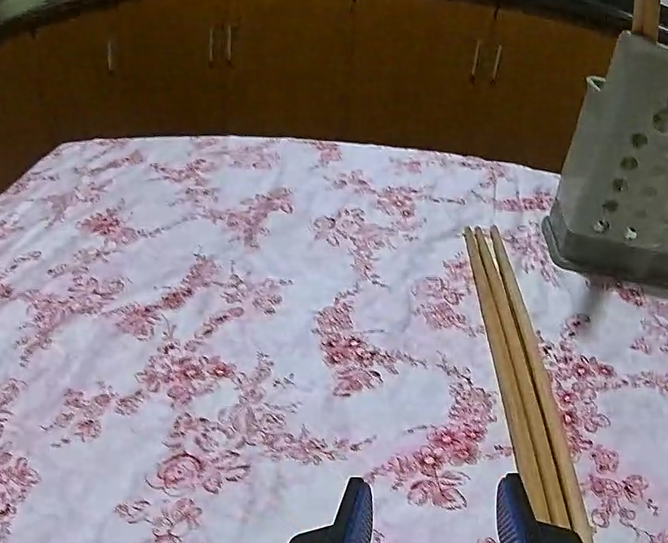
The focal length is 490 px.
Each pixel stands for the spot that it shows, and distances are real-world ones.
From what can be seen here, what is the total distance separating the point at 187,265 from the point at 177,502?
13.7cm

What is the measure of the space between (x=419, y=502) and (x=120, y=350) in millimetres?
146

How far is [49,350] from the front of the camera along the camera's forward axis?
20.7 cm

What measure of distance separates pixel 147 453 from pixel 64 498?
0.128 ft

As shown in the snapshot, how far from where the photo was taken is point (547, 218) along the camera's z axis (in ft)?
0.99

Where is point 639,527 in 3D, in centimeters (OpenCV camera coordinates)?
(11.0, 9.1, 13.4)

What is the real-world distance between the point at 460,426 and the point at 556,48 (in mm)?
1336

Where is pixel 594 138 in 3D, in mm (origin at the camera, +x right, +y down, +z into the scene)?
(133, -77, 227)

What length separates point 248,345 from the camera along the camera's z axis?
0.21 meters

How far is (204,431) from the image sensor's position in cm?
17.4

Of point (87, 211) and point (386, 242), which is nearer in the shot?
point (386, 242)

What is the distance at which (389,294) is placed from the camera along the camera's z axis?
0.24m

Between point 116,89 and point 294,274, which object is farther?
point 116,89

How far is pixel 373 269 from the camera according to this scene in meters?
0.26

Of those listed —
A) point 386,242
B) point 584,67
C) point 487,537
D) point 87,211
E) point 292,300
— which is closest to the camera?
point 487,537

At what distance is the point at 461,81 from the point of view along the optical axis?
50.95 inches

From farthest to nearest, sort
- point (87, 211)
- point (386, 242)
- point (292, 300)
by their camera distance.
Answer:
point (87, 211)
point (386, 242)
point (292, 300)

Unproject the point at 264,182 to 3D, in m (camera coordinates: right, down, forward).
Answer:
(-0.049, -0.062, 0.336)

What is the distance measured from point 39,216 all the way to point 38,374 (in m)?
0.17

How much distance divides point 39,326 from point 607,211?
31.1 centimetres

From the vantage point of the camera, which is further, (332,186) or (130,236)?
(332,186)

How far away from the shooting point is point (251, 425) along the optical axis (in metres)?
0.18

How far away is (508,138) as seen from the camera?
1364 mm
